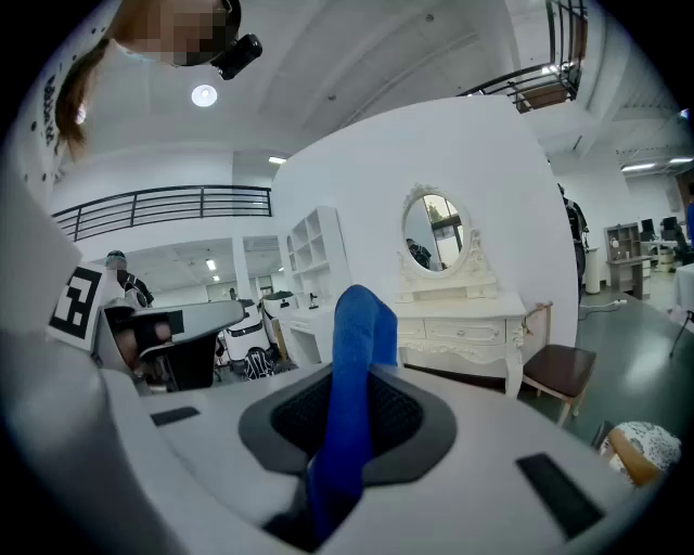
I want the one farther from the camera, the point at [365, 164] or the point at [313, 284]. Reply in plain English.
Probably the point at [313, 284].
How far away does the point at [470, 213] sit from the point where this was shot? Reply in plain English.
Approximately 0.87 metres.
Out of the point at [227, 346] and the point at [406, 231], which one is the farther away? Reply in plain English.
The point at [227, 346], it's more distant.
